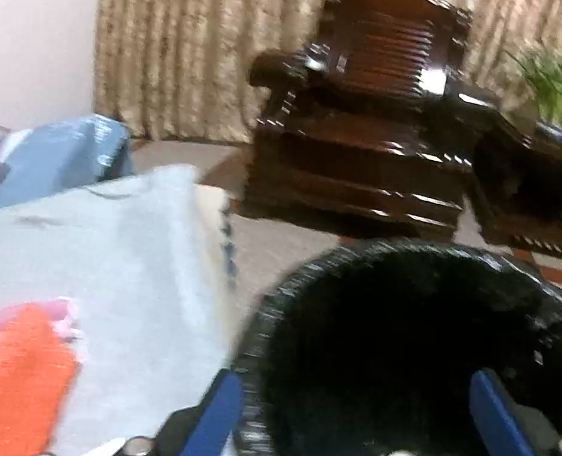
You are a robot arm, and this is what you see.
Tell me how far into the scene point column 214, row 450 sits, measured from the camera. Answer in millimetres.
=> ~85 mm
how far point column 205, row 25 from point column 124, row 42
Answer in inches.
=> ~24 in
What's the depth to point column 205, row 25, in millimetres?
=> ~1906 mm
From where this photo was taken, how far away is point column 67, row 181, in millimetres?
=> ~631 mm
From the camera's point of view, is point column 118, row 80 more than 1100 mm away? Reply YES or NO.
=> YES
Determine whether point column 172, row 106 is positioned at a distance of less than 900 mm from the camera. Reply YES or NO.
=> NO
